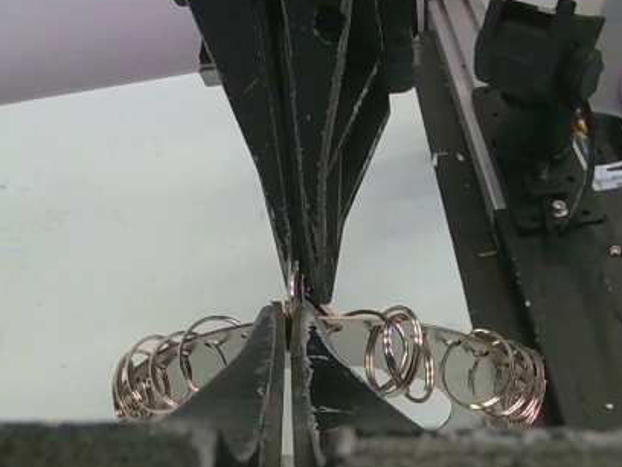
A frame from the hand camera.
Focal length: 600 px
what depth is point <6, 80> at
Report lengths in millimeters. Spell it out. Eight hundred seventeen millimetres
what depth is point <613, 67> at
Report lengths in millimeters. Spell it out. Six hundred nineteen millimetres
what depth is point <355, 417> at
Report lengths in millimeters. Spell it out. Eighty-three millimetres
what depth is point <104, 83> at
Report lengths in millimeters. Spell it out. Eight hundred twenty-six millimetres
